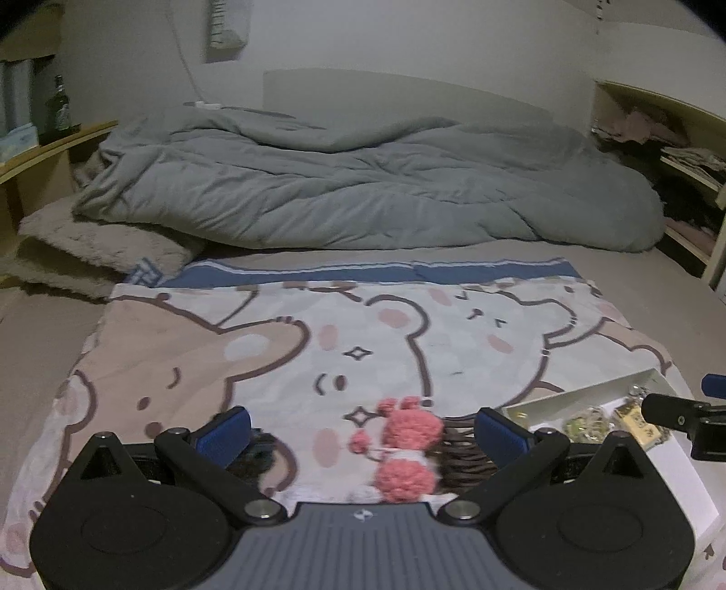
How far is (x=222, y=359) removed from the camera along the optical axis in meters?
0.43

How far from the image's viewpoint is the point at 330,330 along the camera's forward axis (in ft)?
1.57

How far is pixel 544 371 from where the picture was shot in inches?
17.52

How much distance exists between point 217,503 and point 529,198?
3.128 ft

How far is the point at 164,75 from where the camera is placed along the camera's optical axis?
757mm

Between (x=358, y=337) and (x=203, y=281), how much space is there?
0.29m

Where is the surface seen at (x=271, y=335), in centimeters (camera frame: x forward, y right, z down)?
(46.7, -12.8, 0.5)

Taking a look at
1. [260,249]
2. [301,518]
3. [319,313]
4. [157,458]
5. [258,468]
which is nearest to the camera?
[301,518]

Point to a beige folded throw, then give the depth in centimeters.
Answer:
[100, 253], 49.0 centimeters

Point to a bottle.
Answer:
(56, 114)

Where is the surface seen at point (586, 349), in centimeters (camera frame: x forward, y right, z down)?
(47.7, 37.5, 2.9)

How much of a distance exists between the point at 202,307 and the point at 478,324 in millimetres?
438

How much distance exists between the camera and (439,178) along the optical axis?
804mm

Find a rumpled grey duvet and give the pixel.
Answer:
(363, 190)

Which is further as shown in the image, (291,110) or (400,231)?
(291,110)

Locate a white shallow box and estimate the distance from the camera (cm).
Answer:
(586, 395), 36.6 cm

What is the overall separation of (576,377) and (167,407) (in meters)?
0.56

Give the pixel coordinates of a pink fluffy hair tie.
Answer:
[404, 451]

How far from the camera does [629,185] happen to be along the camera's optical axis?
0.85m

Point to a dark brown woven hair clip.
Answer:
(461, 446)

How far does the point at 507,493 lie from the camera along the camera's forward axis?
0.213ft

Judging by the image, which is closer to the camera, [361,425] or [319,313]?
[361,425]

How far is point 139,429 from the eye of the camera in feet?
1.08
